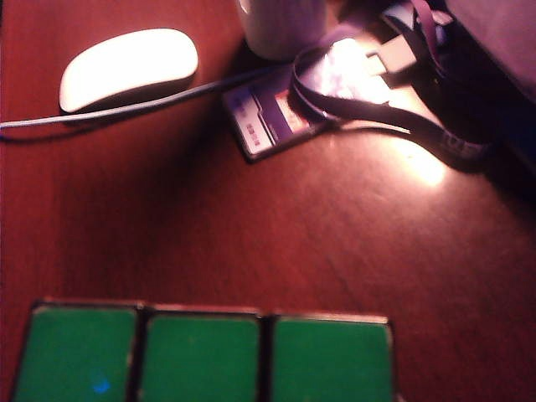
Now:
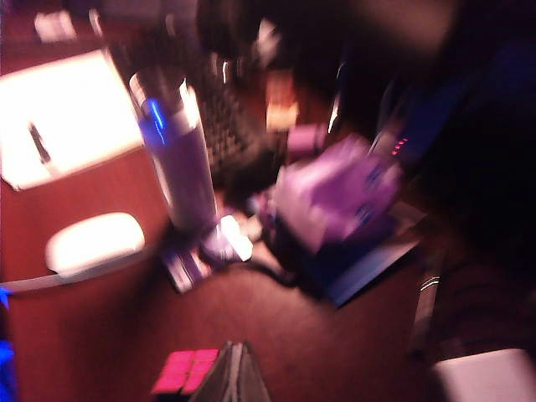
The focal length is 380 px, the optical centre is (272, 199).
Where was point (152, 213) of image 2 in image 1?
[218, 32]
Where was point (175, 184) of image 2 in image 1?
out of view
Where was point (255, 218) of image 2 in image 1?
[401, 39]
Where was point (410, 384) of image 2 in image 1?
out of view
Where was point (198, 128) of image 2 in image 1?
out of view
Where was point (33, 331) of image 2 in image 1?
[24, 195]
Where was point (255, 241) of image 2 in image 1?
[394, 84]
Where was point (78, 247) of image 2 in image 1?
[98, 73]
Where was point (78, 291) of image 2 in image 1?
[94, 142]
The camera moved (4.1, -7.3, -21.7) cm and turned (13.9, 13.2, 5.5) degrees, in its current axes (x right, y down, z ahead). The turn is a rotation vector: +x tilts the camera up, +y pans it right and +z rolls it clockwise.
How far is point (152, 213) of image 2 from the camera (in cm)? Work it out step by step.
In image 1: (218, 32)
Lens distortion: small
Corrected for the turn = (218, 32) rotated by (-13.9, -13.2, -5.5) degrees = (120, 136)
Disparity in y = 136 - 213 = -77 px
Pixels from centre = 136 - 199 = -63 px
Depth = (focal length * move down - pixels from centre * move ahead) / disparity = (380 * (-7.3) - (-63) * (-21.7)) / (-77) = (-2774 - 1367.1) / (-77) = -4141.1 / (-77) = 53.8 cm
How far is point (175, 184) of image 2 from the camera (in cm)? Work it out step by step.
In image 1: out of view, so can't triangulate
Depth ~ 44.5 cm
